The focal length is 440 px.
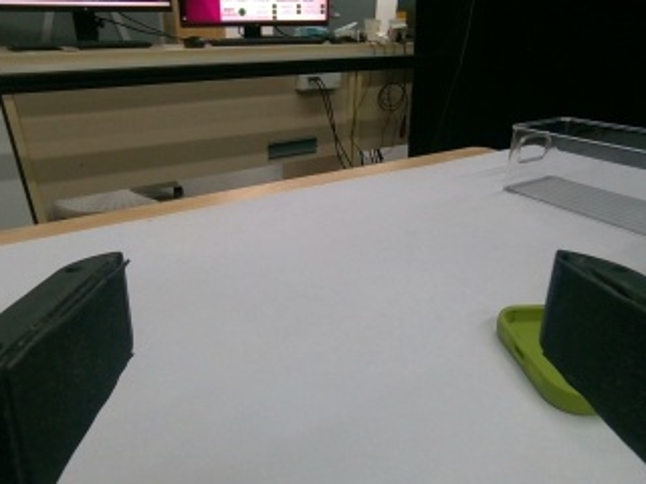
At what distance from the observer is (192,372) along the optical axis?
0.237 m

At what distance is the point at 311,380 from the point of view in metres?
0.235

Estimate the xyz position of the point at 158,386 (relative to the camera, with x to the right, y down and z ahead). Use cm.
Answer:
(-8.7, 7.7, 22.5)

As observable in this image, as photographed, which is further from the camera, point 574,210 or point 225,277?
point 574,210

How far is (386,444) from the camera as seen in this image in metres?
0.200

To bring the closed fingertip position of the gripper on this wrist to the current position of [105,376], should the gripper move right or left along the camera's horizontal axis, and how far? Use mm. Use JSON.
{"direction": "left", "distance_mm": 41}

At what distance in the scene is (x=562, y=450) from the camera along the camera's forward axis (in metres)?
0.201

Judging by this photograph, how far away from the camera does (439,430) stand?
20.8 centimetres

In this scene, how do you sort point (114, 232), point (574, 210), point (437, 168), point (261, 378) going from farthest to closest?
point (437, 168), point (574, 210), point (114, 232), point (261, 378)

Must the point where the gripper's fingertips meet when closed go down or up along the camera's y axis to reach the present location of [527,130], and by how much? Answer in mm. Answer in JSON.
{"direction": "up", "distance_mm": 127}

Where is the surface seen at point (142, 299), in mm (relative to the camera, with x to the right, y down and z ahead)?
(-127, 41, 299)

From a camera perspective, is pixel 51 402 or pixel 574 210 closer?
pixel 51 402

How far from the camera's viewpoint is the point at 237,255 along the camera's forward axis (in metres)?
0.363

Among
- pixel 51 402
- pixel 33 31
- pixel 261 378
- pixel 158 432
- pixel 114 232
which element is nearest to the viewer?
pixel 51 402

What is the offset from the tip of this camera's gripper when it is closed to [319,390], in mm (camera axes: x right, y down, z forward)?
(-2, 70, 115)

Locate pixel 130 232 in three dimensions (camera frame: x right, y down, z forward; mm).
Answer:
(-181, -9, 398)

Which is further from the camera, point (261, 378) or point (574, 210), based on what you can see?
point (574, 210)

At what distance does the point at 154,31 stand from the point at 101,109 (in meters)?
0.704

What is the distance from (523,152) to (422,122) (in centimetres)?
119.5

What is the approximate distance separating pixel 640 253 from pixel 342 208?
259 millimetres

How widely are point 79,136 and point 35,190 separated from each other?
0.710 ft

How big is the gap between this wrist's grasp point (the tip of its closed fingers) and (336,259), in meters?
0.247

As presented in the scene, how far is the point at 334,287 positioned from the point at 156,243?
0.170 meters

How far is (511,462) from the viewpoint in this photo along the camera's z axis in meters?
0.194

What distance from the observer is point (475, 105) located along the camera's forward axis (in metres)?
1.450

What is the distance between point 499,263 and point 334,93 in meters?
1.448

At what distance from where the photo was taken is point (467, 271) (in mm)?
349
